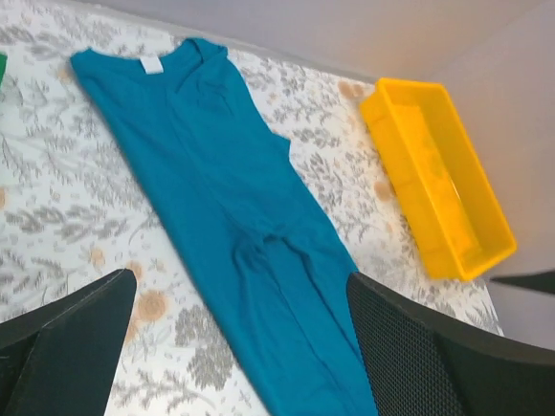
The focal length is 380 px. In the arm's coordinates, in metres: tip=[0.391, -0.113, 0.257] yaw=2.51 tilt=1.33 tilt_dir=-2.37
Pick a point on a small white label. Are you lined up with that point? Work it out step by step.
Small white label: pixel (151, 64)
Where the gripper would land if lowered vertically: (95, 340)
Error right in the picture ~ 0.014 m
Error up in the picture ~ 0.328 m
Picture right, in the arm's axes = (cos(yaw), sin(yaw)) = (cos(2.51), sin(2.51)) = (-0.807, 0.590)
Picture up, in the arm's axes = (-sin(yaw), cos(yaw)) = (-0.590, -0.807)
Move = error right * picture right + error up * picture up = 0.014 * (-0.807, 0.590) + 0.328 * (-0.590, -0.807) = (-0.205, -0.256) m
Goal = tip + move = (0.391, -0.113) + (-0.205, -0.256) = (0.186, -0.369) m
Length of the move = sqrt((-0.205)**2 + (-0.256)**2) = 0.328 m
Lined up (within 0.02 m)? 0.328 >= 0.02, so no
